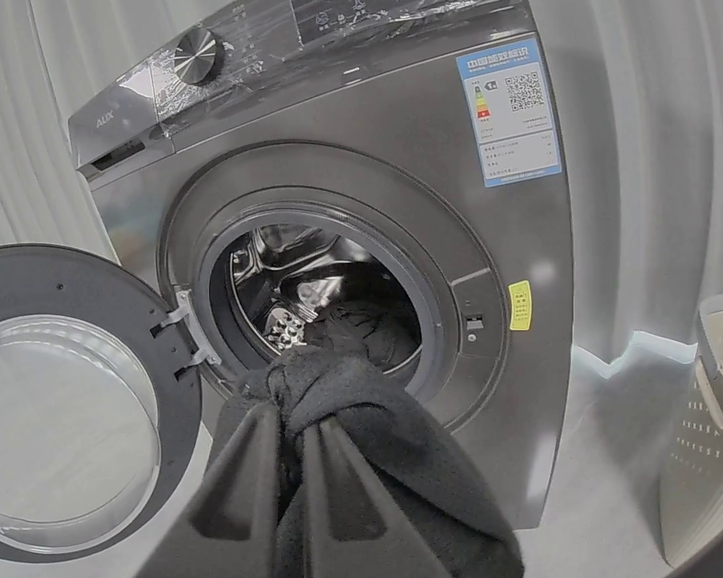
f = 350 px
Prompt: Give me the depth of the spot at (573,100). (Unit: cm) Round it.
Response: 59

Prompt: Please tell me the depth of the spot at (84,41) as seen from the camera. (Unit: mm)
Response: 638

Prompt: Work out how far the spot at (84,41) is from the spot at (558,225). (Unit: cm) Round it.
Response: 125

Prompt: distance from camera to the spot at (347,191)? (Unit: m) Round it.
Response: 0.33

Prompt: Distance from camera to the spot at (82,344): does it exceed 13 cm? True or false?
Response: true

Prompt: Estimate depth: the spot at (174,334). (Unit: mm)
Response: 452

